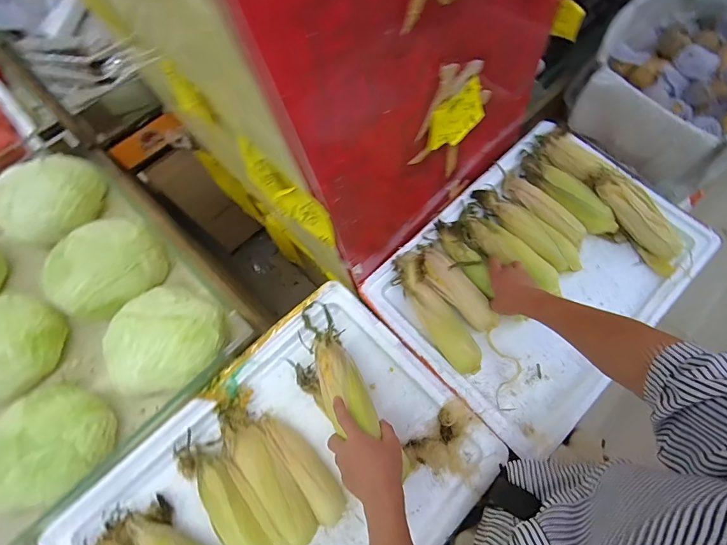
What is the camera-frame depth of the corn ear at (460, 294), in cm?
72.4
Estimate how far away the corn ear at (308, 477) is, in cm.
61.9
